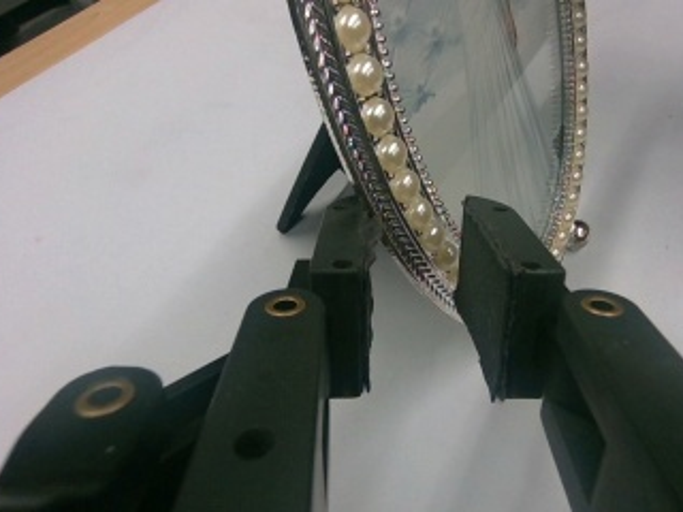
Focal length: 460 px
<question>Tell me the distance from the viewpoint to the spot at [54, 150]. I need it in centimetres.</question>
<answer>27.2 cm</answer>
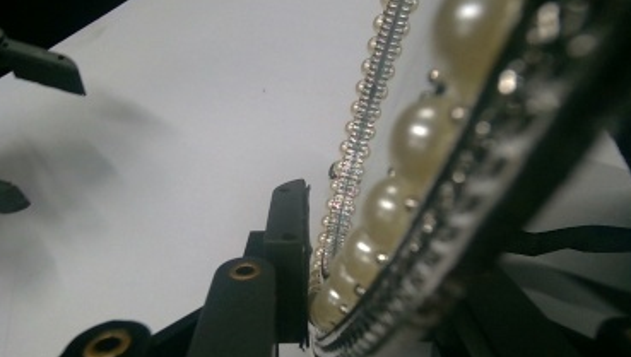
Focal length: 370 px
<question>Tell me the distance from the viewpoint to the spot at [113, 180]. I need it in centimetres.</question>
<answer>22.0 cm</answer>
